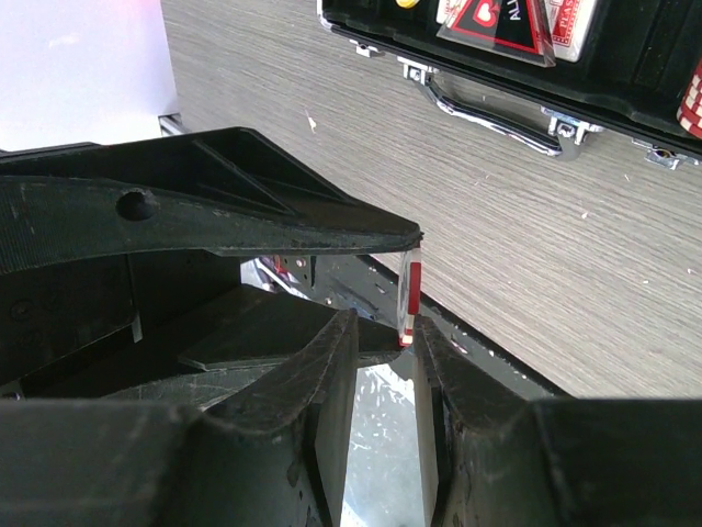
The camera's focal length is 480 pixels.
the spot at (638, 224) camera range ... 0.240 m
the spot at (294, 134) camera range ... 0.477 m
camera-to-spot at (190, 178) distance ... 0.159 m
